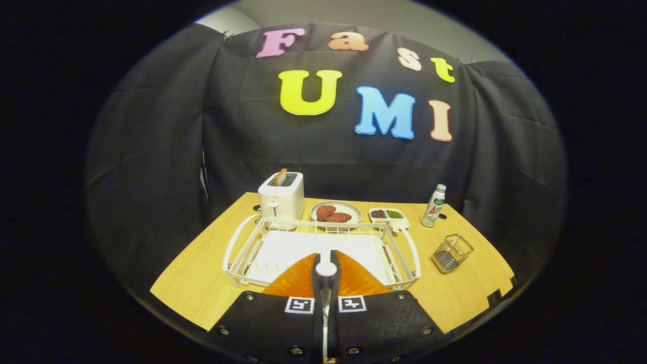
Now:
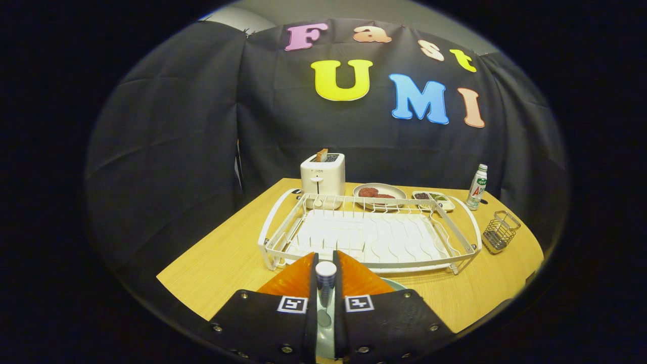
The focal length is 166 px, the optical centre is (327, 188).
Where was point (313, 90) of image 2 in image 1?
[277, 103]
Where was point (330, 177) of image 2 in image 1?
[286, 202]
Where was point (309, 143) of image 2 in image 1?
[271, 158]
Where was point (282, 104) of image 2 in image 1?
[246, 116]
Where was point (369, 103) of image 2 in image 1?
[334, 117]
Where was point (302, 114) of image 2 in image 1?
[264, 127]
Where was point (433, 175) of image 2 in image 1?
[394, 189]
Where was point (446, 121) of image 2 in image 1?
[410, 136]
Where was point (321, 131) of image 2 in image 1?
[284, 145]
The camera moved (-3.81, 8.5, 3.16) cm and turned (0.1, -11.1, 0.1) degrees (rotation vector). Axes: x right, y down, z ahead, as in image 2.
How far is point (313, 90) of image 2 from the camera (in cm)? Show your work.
Same point in image 1: (277, 103)
Lens distortion: too large to triangulate
Depth by eye ≈ 70.5 cm
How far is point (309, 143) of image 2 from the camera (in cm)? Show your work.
Same point in image 1: (271, 158)
Lens distortion: too large to triangulate
Depth by eye ≈ 80.7 cm
